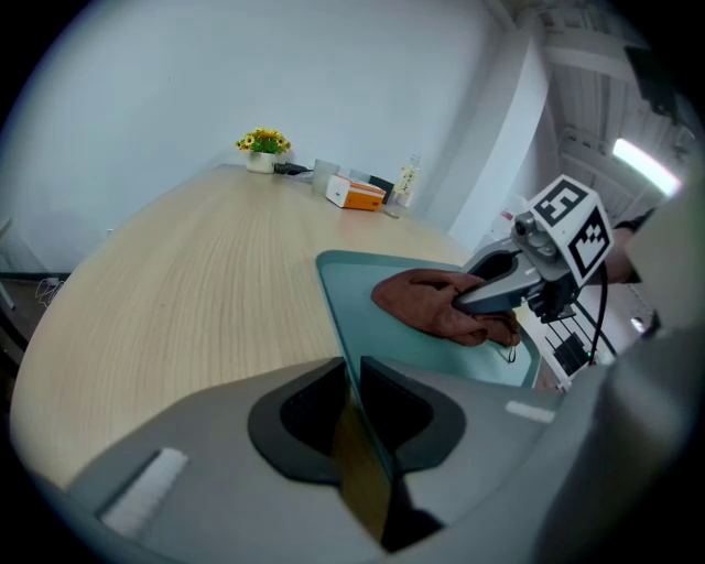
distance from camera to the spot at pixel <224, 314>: 4.3 inches.
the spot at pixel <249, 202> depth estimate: 11.0 inches.
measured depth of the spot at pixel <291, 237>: 8.9 inches.
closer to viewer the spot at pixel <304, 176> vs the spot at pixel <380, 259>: The spot at pixel <380, 259>.
